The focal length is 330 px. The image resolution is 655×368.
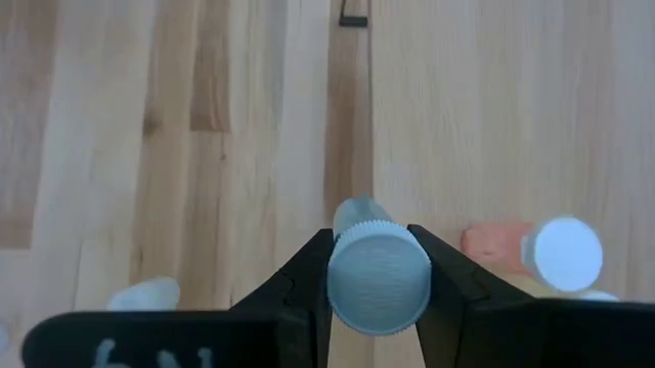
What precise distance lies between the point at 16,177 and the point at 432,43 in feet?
1.223

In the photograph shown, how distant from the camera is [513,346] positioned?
48 millimetres

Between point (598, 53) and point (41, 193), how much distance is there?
0.449 metres

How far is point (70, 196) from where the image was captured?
1.002 feet

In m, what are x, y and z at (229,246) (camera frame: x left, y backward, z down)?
(0.095, -0.312, 0.057)

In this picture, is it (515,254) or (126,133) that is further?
(126,133)

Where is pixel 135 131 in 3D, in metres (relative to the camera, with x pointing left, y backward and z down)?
(0.187, -0.317, -0.053)

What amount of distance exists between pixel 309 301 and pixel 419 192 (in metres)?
0.130

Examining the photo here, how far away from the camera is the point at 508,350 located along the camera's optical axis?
0.160 feet

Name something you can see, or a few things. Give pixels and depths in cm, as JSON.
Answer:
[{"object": "tiny pale-capped bottle", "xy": [378, 276], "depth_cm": 7.9}, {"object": "white cap", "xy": [532, 250], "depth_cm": 11.9}]

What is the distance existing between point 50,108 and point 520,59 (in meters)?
0.396

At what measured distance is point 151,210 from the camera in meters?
0.310

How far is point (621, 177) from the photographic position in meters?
0.192

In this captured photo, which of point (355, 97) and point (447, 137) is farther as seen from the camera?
point (355, 97)

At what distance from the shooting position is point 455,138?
18.5cm

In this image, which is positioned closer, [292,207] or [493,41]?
[493,41]

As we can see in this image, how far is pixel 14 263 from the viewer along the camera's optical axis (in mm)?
295

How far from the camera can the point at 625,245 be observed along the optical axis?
18.8cm
